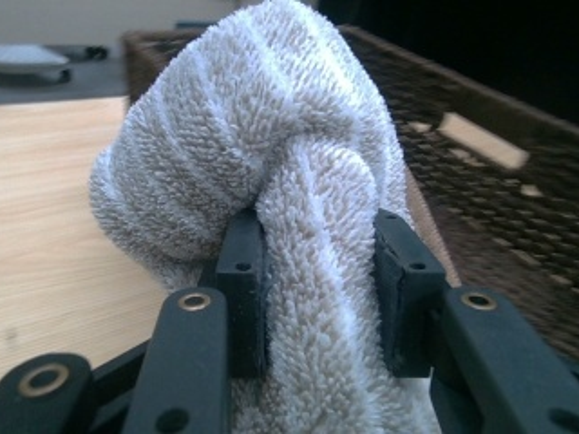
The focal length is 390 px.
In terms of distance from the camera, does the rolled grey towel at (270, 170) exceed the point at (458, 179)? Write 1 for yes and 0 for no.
0
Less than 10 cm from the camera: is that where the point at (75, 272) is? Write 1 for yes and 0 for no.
0
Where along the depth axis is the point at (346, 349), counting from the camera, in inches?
Close to 3.1 in.
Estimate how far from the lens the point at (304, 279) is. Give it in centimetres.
8.3 cm.
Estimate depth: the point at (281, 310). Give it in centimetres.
It's about 8.2 cm away.
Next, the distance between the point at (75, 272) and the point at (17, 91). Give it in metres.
I'd say 1.715 m.
